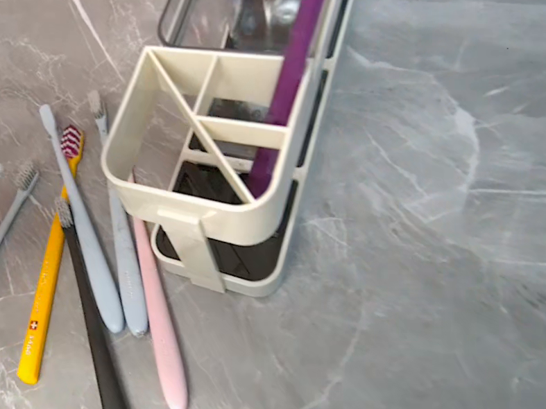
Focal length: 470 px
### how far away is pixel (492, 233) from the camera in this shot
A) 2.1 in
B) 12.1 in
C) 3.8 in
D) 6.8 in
B)

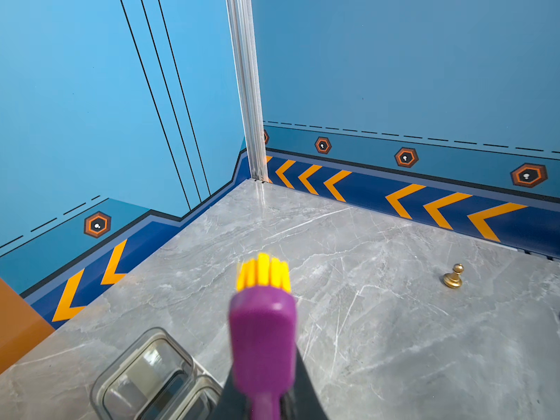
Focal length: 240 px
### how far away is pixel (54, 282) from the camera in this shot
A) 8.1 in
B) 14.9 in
B)

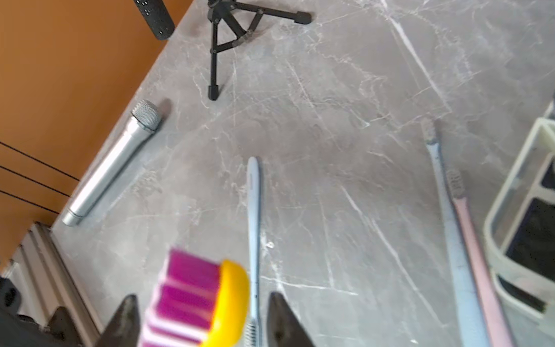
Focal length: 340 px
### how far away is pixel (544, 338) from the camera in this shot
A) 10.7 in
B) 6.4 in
A)

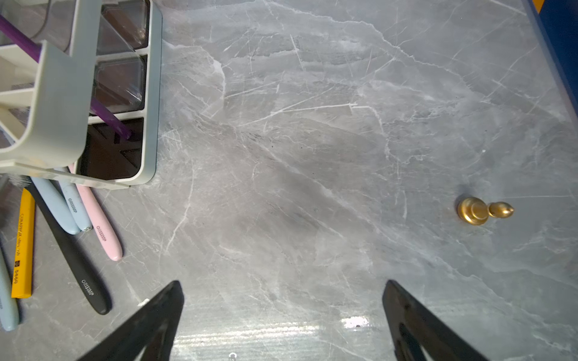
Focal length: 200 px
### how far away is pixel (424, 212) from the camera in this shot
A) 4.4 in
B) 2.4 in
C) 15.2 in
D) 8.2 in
D)

